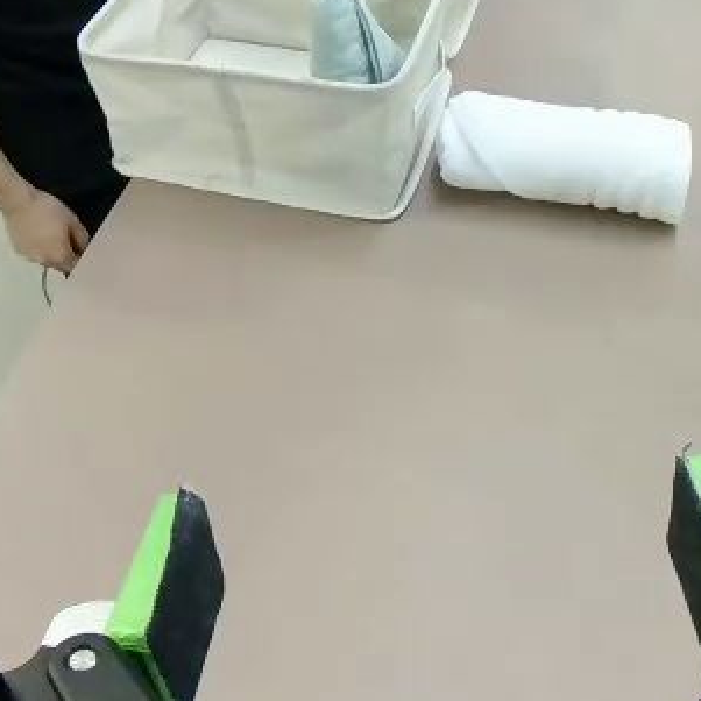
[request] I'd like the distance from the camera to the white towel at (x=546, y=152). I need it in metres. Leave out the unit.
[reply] 0.661
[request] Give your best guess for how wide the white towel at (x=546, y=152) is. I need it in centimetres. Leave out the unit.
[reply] 7.9
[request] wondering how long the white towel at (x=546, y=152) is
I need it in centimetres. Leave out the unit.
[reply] 20.8
